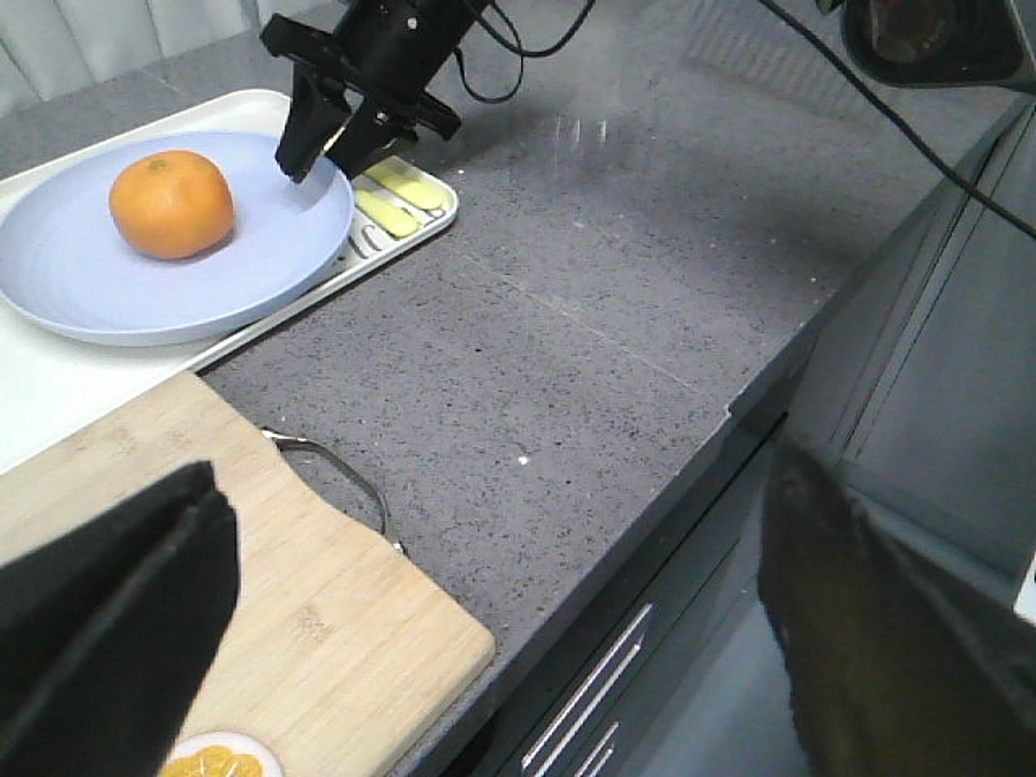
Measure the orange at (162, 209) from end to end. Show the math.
Real size ≈ 7.2 cm
Edges: (119, 231), (224, 178)
Size in the image = sqrt((224 - 119)^2 + (231 - 178)^2) = 118 px
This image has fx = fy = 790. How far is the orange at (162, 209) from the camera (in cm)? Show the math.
Depth = focal length * real size / size in the image = 790 * 7.2 / 118 = 48.2 cm
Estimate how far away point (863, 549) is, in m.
0.086
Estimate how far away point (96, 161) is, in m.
0.569
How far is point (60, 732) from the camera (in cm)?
6.8
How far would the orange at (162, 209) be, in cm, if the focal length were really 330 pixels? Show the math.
Depth = focal length * real size / size in the image = 330 * 7.2 / 118 = 20.1 cm
